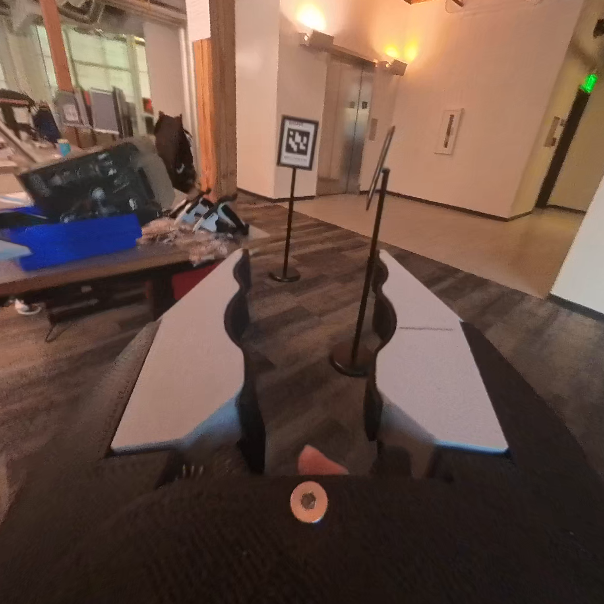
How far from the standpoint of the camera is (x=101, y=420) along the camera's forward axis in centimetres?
7.0

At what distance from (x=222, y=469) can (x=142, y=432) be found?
0.02 m

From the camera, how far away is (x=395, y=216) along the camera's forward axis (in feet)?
15.38

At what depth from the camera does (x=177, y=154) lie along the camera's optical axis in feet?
7.84

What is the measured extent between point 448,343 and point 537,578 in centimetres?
4.8

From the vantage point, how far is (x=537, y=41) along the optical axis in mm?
3960

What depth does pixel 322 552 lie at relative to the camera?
48mm

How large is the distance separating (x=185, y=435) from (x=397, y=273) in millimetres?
82

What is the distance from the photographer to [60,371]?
60.20 inches

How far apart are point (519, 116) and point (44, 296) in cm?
586.6

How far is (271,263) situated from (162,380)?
9.119ft

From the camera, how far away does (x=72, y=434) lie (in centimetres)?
6.8

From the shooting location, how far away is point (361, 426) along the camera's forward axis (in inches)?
53.92

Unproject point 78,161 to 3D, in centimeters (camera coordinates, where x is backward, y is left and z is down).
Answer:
(-76.6, 53.6, -34.3)

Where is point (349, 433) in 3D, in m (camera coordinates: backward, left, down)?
(-1.337, -0.196, 0.523)

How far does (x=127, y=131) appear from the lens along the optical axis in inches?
79.10

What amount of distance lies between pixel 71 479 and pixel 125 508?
0.01m

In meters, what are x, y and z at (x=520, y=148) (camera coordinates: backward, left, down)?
(-4.497, -3.273, -2.312)
